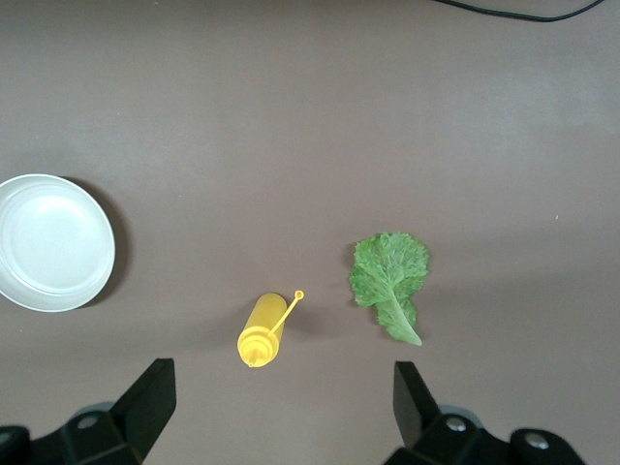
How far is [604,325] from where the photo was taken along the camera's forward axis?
572 millimetres

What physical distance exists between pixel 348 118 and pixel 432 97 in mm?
122

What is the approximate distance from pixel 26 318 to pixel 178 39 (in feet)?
1.557

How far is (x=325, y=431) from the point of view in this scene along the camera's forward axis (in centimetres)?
59.6

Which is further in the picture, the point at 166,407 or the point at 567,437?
the point at 567,437

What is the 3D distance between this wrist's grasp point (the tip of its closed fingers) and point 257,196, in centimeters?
40.2

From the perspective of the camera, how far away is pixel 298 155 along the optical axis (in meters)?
0.535

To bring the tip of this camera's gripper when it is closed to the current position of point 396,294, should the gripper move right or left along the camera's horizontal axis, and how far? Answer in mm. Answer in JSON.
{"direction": "right", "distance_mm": 133}

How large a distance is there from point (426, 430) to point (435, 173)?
0.480m

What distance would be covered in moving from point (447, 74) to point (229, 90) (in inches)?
12.01

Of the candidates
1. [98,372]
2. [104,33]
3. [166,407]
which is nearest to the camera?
[166,407]

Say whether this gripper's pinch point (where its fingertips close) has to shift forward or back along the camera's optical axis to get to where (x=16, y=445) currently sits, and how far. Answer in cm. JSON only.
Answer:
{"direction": "back", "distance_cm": 6.7}

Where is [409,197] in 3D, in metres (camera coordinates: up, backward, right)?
(0.054, -0.544, 0.140)

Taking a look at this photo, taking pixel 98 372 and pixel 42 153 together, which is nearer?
pixel 42 153

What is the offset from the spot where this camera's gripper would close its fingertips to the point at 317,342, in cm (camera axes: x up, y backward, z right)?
(-10.7, -41.1, 1.8)

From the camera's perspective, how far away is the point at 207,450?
1.971 feet

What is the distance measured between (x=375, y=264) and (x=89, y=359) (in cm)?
46.4

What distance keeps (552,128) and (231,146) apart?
0.460m

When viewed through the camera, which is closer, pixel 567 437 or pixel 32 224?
pixel 32 224

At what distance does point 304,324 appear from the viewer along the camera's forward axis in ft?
1.872

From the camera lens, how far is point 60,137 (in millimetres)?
530

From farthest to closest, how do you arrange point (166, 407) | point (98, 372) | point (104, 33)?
point (98, 372) → point (104, 33) → point (166, 407)

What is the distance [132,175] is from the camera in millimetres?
538

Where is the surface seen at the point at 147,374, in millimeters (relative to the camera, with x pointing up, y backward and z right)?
(-50, -134, -59)

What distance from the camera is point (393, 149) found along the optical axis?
1.752 ft

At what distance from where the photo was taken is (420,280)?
0.553 metres

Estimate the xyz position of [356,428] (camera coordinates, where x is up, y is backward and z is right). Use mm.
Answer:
(-311, -596, 71)
